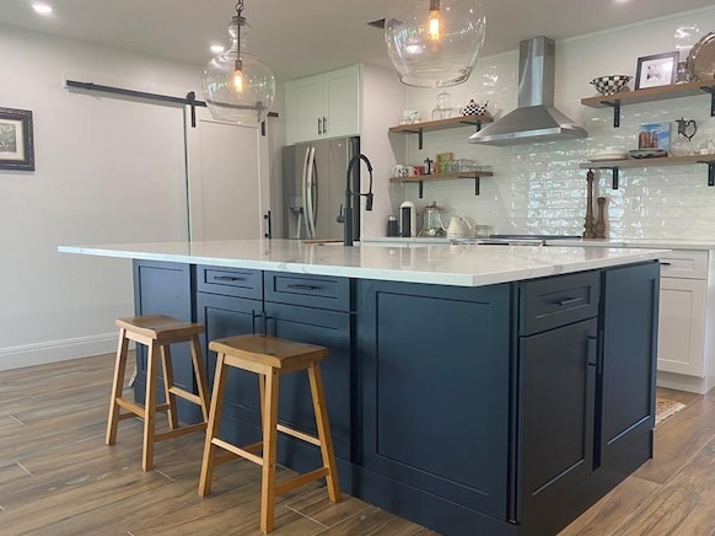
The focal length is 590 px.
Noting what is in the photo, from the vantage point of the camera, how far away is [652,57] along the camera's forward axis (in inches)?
164

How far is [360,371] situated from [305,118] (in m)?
4.23

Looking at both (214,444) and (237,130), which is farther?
(237,130)

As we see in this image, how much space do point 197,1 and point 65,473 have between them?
2862mm

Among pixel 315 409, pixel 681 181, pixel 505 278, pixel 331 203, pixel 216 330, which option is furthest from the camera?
pixel 331 203

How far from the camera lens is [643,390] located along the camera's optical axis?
8.24ft

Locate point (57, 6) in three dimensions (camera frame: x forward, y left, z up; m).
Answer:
(3.83, 1.94, 1.69)

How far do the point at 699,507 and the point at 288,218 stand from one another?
453 cm

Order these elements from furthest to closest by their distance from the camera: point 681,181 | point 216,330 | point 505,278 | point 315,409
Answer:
point 681,181 → point 216,330 → point 315,409 → point 505,278

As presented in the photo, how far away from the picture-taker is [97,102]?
4.68 metres

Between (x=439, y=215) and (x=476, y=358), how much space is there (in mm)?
3807

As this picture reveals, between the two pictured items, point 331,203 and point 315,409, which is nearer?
point 315,409

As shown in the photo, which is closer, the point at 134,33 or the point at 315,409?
the point at 315,409

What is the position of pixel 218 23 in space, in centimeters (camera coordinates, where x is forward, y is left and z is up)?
(420, 99, 172)

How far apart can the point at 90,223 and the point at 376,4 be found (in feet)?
8.99

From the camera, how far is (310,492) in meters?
2.26

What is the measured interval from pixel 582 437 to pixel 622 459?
0.43 metres

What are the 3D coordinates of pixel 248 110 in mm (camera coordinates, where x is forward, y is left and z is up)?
(3289, 603, 875)

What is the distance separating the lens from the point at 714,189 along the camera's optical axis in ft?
13.2

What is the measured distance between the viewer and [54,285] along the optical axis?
14.8 feet

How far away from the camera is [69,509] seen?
214 centimetres

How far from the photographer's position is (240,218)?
5.70 m

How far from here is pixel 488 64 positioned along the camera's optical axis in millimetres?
5107
